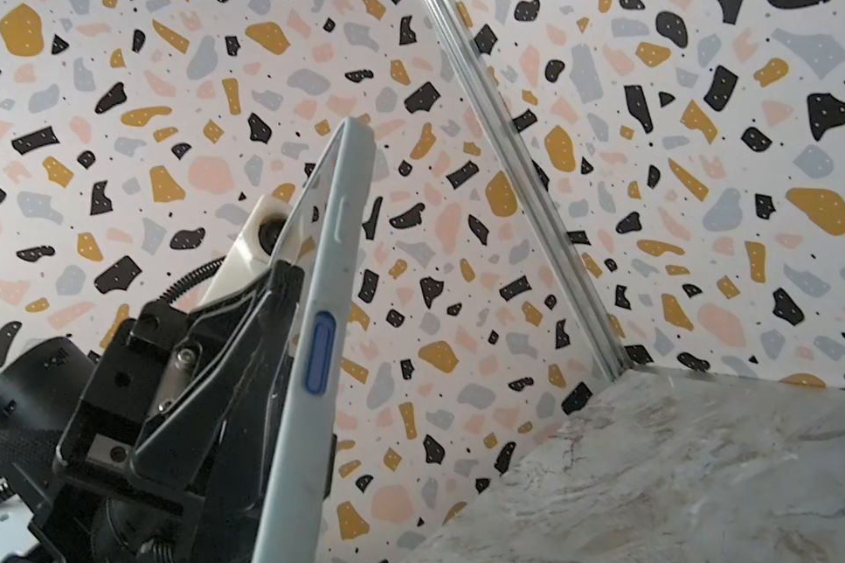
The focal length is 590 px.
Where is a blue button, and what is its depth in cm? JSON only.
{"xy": [320, 359], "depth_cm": 12.5}
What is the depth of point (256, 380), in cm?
18.8
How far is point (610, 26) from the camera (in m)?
0.690
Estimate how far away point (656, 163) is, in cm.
71.9
